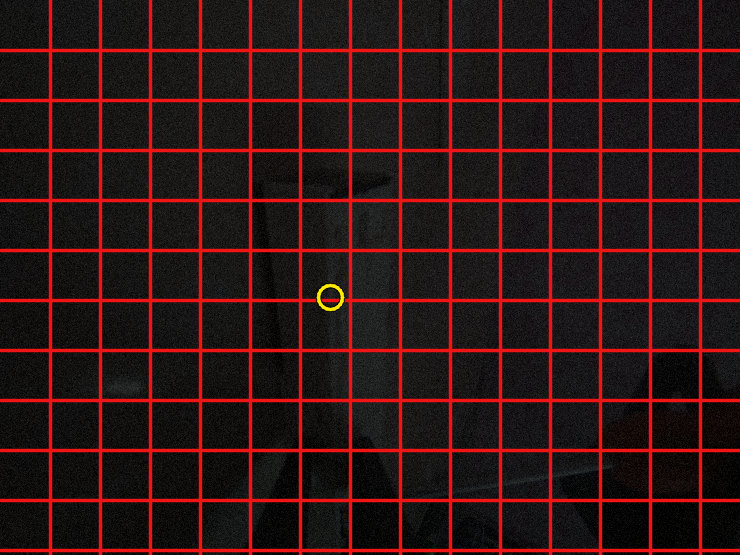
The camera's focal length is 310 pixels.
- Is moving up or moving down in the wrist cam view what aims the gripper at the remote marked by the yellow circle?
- up
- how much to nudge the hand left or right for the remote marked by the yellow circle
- right: 0.1 cm
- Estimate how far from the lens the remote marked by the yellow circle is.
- 7.0 cm
